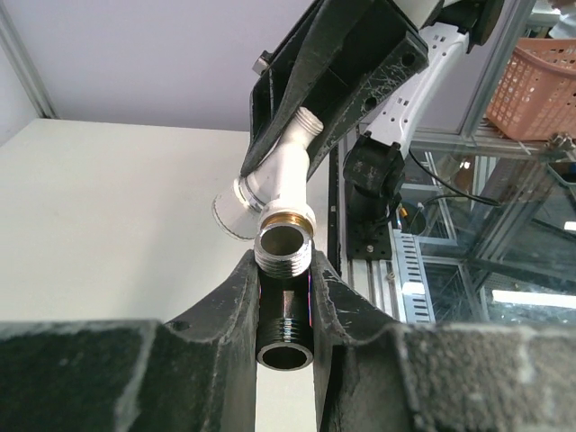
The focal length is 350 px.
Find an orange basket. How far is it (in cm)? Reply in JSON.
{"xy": [533, 105], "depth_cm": 72.5}
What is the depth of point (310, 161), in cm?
21.2
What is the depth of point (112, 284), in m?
0.505
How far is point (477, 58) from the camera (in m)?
0.706
